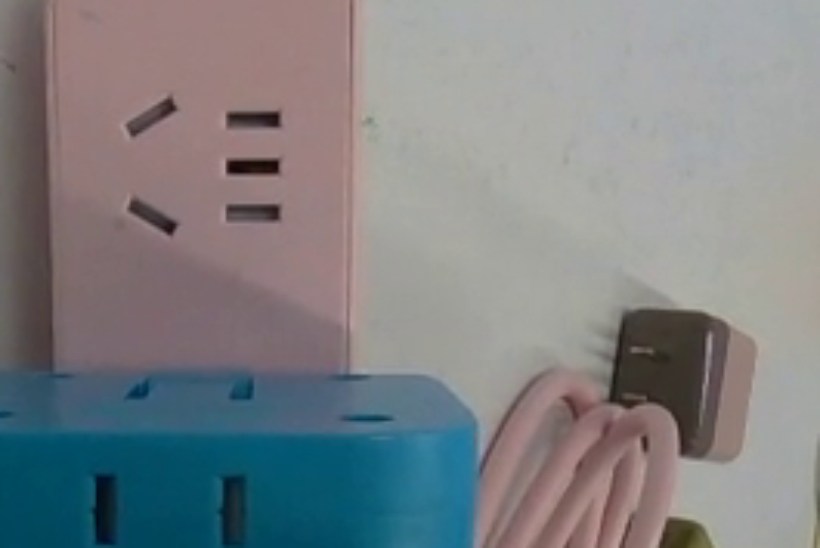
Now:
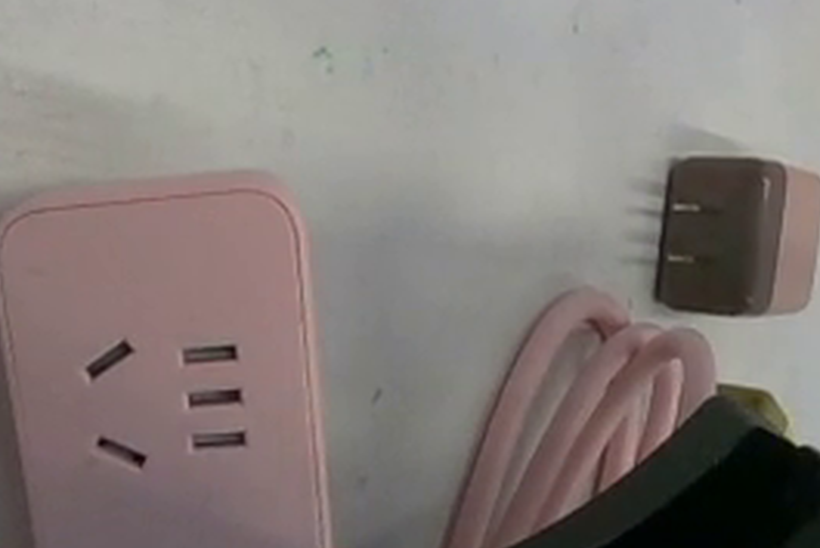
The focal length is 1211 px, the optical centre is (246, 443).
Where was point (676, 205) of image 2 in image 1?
[631, 350]
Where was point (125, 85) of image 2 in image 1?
hidden
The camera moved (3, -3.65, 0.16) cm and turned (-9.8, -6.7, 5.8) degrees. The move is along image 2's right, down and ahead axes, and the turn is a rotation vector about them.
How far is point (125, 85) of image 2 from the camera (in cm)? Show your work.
Match in image 1: hidden, so can't triangulate
Depth by eye ≈ 19.7 cm
